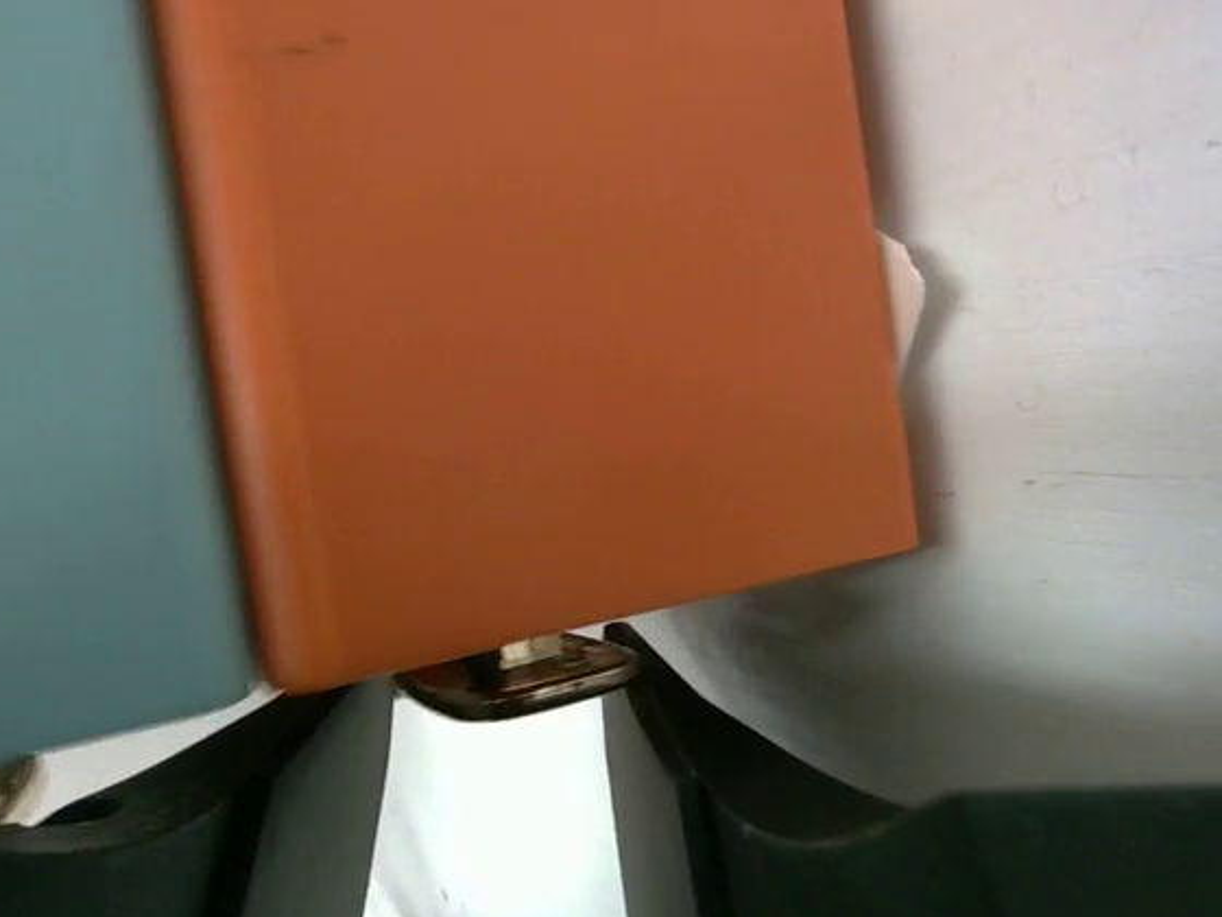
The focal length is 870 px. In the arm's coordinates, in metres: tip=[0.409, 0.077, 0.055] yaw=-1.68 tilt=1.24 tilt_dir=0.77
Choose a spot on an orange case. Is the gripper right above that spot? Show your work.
Orange case: pixel (535, 256)
Going straight down, the gripper lands at: (654, 616)
Offset right in the picture: about 0.060 m (measured parallel to the ground, though from here the point appears left of the landing spot)
Offset up in the picture: about 0.059 m
Picture right, in the arm's axes = (cos(yaw), sin(yaw)) = (cos(-1.68), sin(-1.68)) = (-0.109, -0.994)
Picture up, in the arm's axes = (-sin(yaw), cos(yaw)) = (0.994, -0.109)
Move = offset right * picture right + offset up * picture up = 0.060 * (-0.109, -0.994) + 0.059 * (0.994, -0.109) = (0.052, -0.066) m
Target = tip + move = (0.409, 0.077) + (0.052, -0.066) = (0.461, 0.011) m
Distance to move = sqrt(0.052^2 + (-0.066)^2) = 0.084 m
Lined up (within 0.02 m)? 0.084 >= 0.02, so no
